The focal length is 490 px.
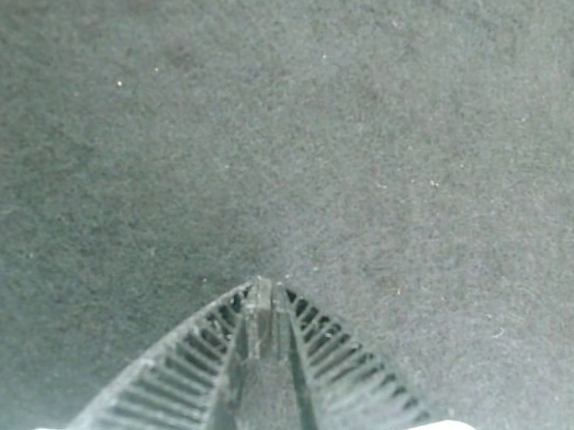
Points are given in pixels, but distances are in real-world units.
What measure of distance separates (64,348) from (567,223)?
14.5 cm

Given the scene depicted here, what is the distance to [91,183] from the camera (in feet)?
0.450

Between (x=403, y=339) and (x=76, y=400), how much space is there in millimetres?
89

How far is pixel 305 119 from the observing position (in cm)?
14.2

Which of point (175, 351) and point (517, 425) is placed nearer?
point (175, 351)

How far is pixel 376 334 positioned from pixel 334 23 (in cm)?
9.0

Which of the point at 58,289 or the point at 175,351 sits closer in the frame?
the point at 175,351

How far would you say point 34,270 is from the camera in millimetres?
134

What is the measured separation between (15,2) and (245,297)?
104mm

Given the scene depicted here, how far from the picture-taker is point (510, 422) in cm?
13.6

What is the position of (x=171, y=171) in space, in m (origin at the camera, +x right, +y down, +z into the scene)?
(-0.032, -0.012, 0.138)

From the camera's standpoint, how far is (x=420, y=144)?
14.3cm

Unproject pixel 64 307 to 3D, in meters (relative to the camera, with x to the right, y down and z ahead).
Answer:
(-0.059, 0.025, 0.134)

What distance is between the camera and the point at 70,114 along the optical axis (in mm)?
139

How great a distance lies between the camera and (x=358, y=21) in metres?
0.146

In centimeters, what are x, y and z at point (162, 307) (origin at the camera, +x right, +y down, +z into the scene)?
(-3.3, 2.5, 13.4)

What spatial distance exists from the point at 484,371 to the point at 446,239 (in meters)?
0.039

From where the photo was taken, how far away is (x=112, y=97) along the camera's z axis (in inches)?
5.51

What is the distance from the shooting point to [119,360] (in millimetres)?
133
